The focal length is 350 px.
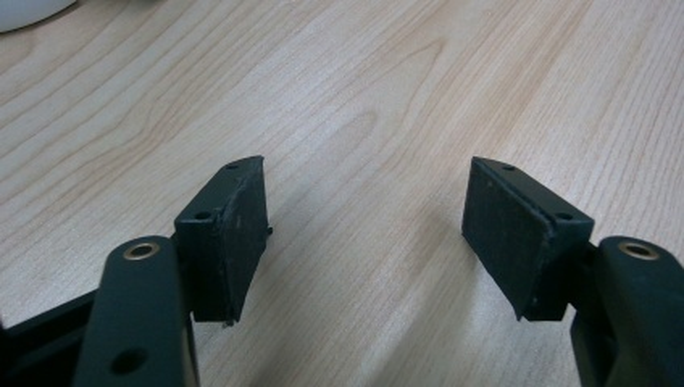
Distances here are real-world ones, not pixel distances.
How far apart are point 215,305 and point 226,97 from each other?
85 millimetres

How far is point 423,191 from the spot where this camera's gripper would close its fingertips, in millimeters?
17

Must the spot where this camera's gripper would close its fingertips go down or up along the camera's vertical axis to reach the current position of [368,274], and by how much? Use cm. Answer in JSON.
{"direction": "down", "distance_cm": 2.2}

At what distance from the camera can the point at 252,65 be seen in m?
0.136

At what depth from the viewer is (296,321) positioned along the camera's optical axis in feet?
0.312

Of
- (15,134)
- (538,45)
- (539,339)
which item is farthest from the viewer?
(538,45)

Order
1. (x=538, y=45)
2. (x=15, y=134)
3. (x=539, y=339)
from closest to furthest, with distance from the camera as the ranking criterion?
1. (x=539, y=339)
2. (x=15, y=134)
3. (x=538, y=45)

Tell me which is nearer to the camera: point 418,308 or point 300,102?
point 418,308

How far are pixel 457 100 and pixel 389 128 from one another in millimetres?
30

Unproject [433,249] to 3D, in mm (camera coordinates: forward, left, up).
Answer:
(106, -27, -17)

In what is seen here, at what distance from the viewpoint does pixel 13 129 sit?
0.388 ft

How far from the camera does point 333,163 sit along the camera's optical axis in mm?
118

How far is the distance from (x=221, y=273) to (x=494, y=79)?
4.89 inches

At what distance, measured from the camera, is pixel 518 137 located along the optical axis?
125 mm

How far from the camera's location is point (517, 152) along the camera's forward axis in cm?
12.2

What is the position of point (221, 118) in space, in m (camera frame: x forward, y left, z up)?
(0.124, 0.043, 0.027)

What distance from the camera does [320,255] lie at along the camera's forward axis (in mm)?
103

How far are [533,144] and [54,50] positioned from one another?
0.603 ft

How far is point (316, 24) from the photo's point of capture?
0.482 feet

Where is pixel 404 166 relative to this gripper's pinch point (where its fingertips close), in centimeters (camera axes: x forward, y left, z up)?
(0.6, -1.1, 1.1)

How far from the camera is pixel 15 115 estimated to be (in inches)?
4.76

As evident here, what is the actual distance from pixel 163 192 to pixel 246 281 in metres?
0.051

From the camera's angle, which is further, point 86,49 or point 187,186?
point 86,49

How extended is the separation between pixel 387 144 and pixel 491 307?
60mm

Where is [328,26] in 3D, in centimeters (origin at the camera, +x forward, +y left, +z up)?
(14.7, 0.6, 7.0)

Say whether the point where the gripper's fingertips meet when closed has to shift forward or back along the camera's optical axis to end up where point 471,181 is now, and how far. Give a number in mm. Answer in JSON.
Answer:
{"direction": "back", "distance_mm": 23}

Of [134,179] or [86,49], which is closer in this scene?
[134,179]
